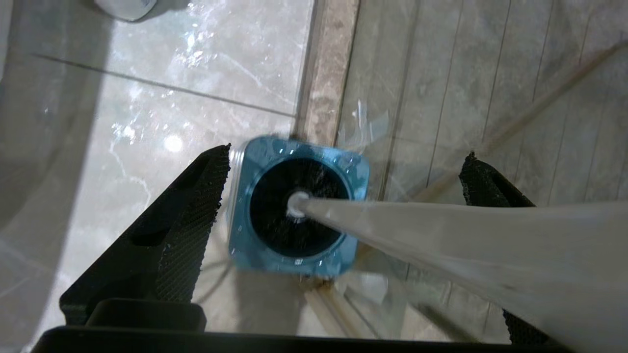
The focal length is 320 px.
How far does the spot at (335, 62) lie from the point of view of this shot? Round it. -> Somewhere near 0.38 meters.
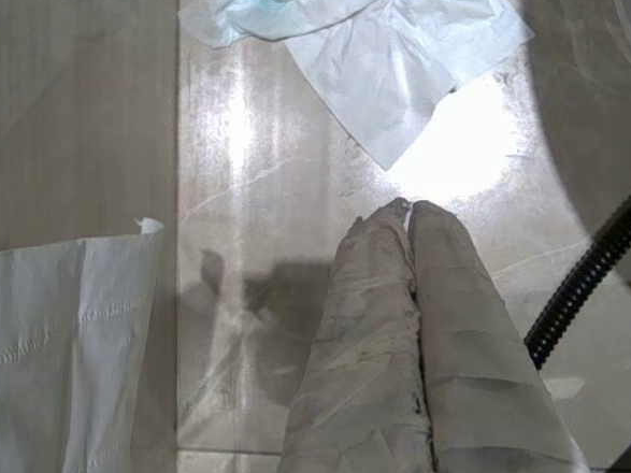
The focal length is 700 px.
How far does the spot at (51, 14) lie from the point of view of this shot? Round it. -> Somewhere near 0.38 meters.
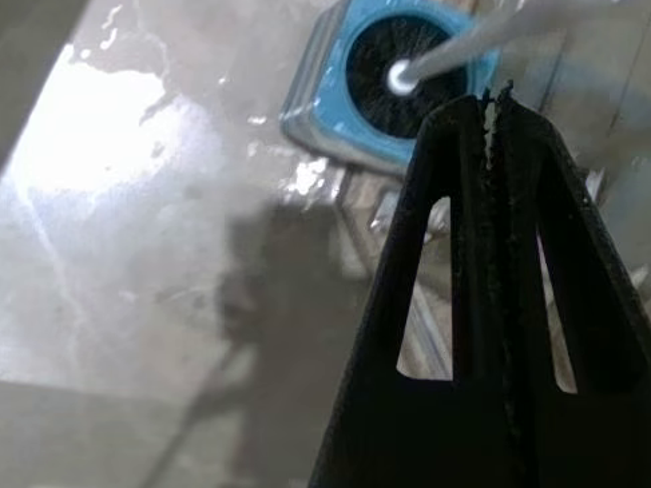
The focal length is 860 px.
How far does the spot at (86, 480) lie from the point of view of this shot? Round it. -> Somewhere near 0.68 meters.
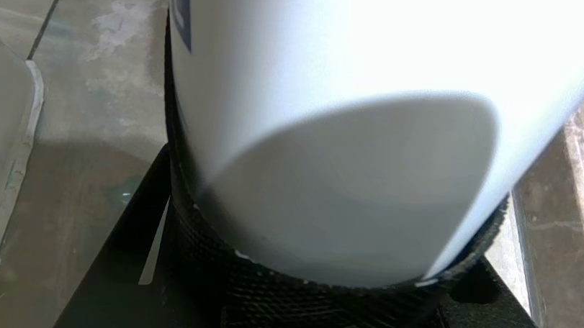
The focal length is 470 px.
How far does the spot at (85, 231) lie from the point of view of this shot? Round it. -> Somewhere near 0.23 meters.
